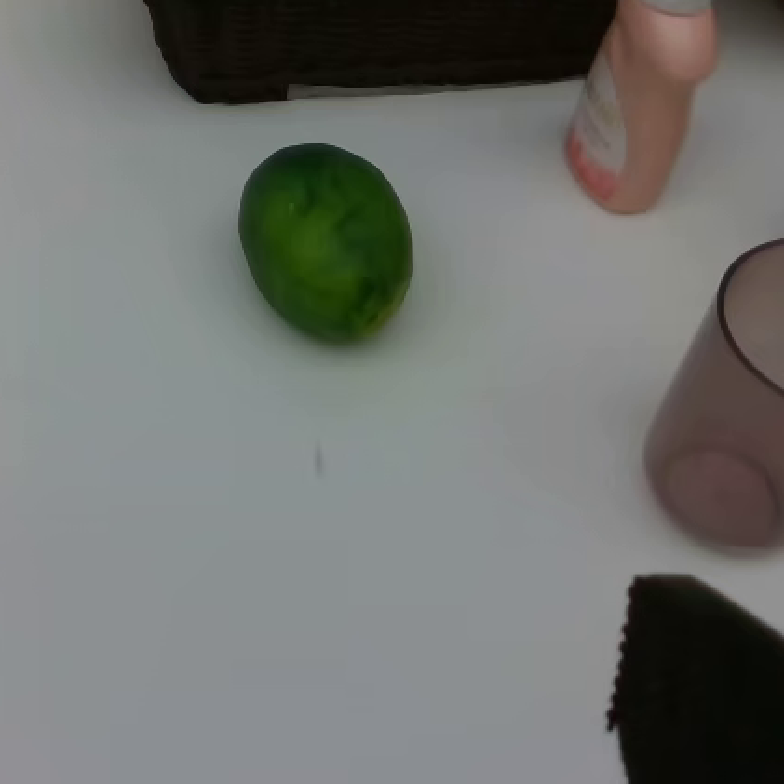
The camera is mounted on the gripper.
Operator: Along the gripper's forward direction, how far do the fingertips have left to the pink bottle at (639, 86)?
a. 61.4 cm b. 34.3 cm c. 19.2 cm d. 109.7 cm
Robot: b. 34.3 cm
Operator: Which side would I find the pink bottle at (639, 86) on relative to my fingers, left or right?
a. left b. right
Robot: b. right
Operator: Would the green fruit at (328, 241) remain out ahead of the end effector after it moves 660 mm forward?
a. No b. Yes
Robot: a. No
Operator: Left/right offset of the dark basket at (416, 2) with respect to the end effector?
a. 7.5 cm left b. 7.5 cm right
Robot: b. 7.5 cm right
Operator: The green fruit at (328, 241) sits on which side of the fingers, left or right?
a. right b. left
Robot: a. right
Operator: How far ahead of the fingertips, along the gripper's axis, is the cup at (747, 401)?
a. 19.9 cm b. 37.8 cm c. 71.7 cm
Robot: a. 19.9 cm
